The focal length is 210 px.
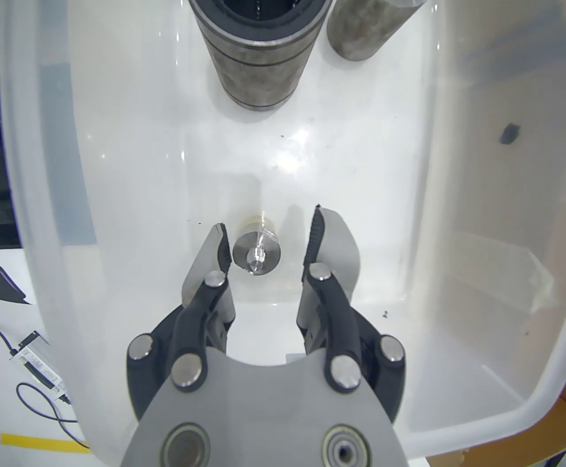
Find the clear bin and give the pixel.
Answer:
[443, 145]

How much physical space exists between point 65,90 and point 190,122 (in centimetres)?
8.4

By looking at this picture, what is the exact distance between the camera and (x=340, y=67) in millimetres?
132

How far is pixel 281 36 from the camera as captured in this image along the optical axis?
6.7cm

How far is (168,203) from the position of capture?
0.145 m

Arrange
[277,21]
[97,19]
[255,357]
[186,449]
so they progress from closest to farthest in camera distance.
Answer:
[186,449]
[277,21]
[97,19]
[255,357]

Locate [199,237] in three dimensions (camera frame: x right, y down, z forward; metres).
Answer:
(-0.055, 0.009, 0.151)

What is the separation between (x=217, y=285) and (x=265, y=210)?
0.245 ft

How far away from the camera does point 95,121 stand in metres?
0.131

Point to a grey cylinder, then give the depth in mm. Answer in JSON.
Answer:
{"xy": [368, 27], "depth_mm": 97}

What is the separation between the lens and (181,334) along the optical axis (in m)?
0.066

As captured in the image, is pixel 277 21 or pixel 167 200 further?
pixel 167 200

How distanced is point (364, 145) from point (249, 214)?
0.306 feet

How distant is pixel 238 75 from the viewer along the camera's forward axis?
8.7cm

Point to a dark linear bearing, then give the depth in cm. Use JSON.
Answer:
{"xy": [260, 53], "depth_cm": 7.2}

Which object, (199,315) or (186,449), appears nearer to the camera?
(186,449)

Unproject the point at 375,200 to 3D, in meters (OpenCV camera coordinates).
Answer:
(0.072, -0.018, 0.153)

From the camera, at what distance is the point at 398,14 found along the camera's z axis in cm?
8.8

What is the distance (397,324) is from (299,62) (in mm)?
199

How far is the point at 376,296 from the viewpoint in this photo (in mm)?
170
